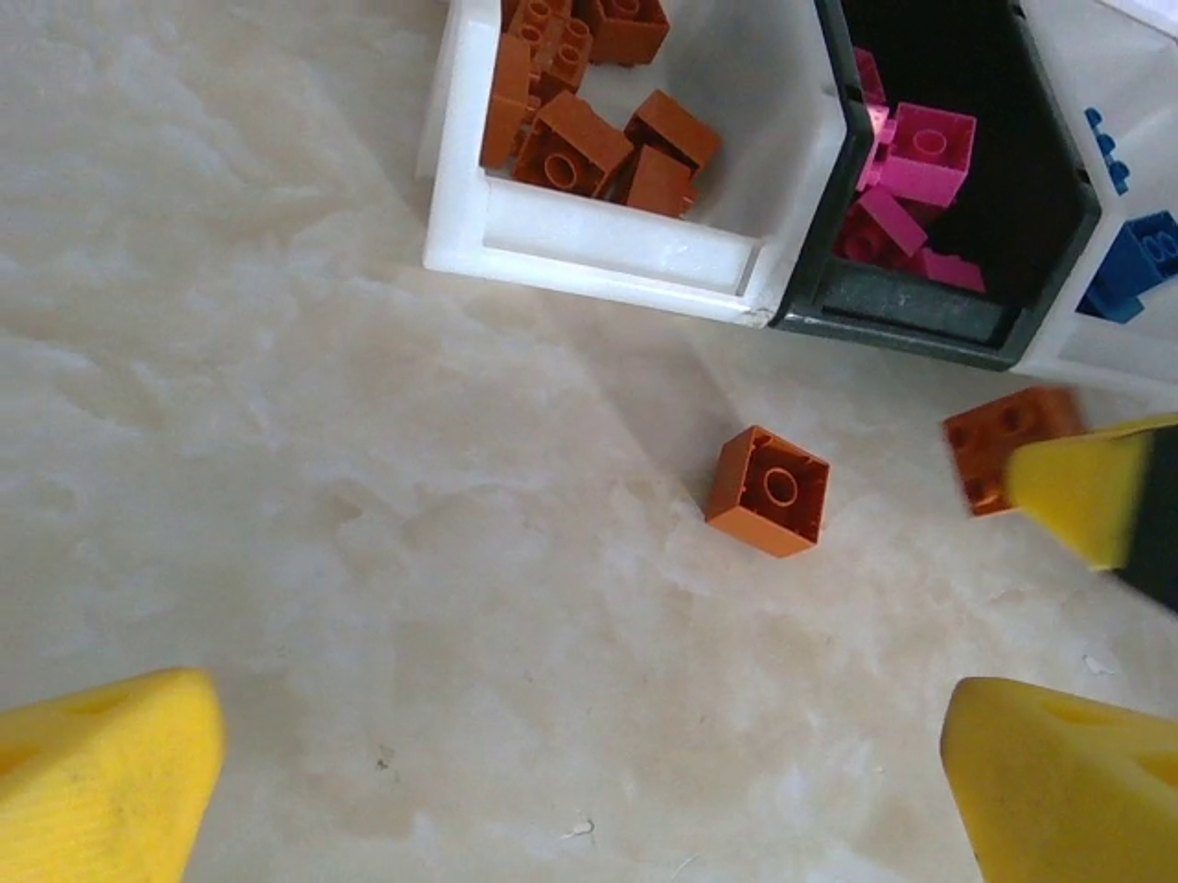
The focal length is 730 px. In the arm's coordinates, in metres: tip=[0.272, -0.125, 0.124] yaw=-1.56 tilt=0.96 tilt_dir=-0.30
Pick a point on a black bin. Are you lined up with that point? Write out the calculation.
Black bin: pixel (900, 313)
Spot straight below the gripper: (408, 747)
Error right in the picture ≈ 0.158 m
Error up in the picture ≈ 0.152 m
Picture right, in the arm's axes = (cos(yaw), sin(yaw)) = (cos(-1.56), sin(-1.56)) = (0.011, -1.000)
Picture up, in the arm's axes = (-sin(yaw), cos(yaw)) = (1.000, 0.011)
Move = error right · picture right + error up · picture up = 0.158 · (0.011, -1.000) + 0.152 · (1.000, 0.011) = (0.154, -0.156) m
New position = tip + move = (0.272, -0.125) + (0.154, -0.156) = (0.426, -0.281) m
Distance to move = √(0.154² + (-0.156)²) = 0.219 m
Lined up (within 0.02 m)? 0.219 ≥ 0.02, so no
